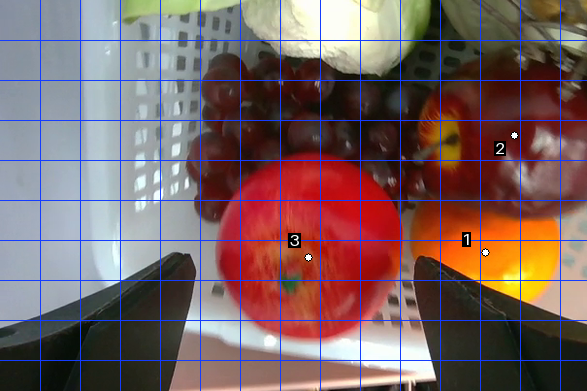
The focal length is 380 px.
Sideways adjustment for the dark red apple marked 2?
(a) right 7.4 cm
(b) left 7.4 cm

(a) right 7.4 cm

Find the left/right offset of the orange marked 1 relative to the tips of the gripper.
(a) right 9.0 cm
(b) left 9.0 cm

(a) right 9.0 cm

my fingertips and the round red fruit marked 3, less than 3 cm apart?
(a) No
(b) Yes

(b) Yes

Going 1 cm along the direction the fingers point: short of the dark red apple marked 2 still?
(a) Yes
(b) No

(a) Yes

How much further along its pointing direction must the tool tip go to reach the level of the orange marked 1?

2.4 cm

